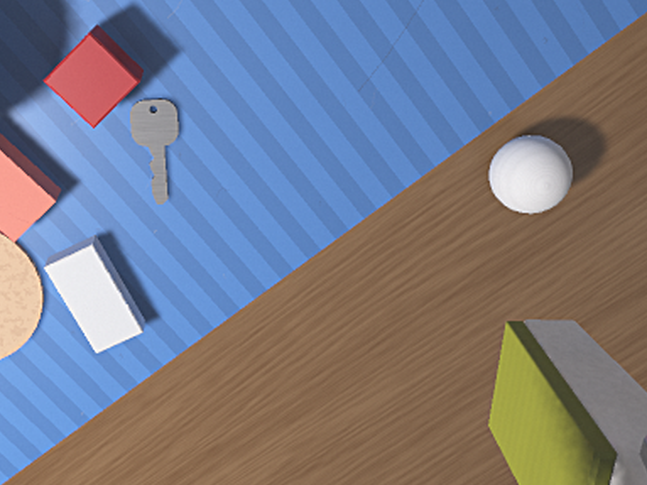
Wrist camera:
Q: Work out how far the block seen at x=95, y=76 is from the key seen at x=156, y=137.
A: 5.4cm.
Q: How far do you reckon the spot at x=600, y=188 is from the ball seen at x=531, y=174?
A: 7.0cm.
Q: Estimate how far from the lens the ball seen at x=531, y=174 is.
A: 42.4cm.
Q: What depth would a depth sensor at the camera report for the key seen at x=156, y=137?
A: 42.2cm.
